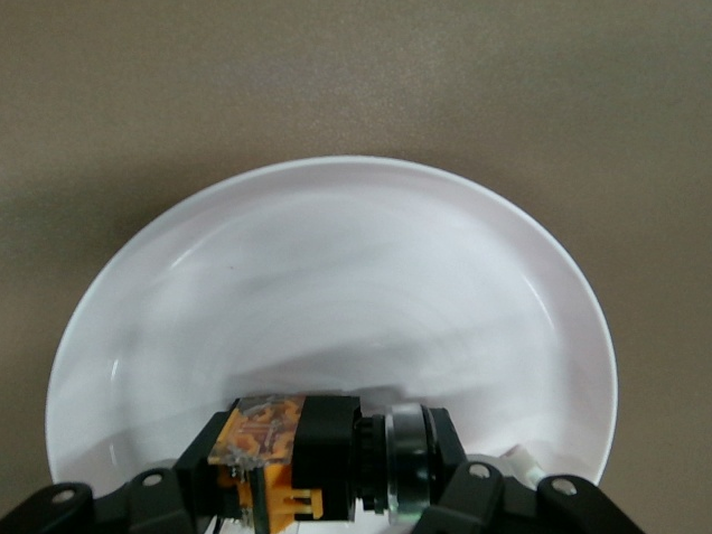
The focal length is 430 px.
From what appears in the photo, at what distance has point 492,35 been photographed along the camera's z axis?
5.10 inches

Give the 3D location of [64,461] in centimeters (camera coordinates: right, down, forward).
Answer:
(-9.2, 6.2, 13.6)

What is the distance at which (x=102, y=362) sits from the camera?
0.136 meters

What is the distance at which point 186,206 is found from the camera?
121 mm

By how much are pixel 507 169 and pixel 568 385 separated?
0.264 ft

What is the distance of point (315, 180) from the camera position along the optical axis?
12.9 cm

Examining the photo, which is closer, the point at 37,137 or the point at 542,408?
the point at 37,137

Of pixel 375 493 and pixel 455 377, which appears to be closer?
pixel 375 493

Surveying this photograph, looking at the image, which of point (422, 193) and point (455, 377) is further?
point (455, 377)

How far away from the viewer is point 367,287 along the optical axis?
0.471 feet

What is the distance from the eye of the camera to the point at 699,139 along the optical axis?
0.144m

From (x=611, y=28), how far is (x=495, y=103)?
4.2cm

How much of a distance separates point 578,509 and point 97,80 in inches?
6.46

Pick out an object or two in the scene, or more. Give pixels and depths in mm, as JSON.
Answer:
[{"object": "pink plate", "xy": [335, 279], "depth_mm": 142}, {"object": "orange switch", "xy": [291, 455], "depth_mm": 122}]

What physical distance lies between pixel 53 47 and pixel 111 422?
0.115 meters

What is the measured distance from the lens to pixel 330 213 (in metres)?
0.134

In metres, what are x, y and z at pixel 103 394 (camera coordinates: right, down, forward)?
(-0.082, 0.042, 0.140)

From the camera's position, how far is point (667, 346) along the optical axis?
16.4cm
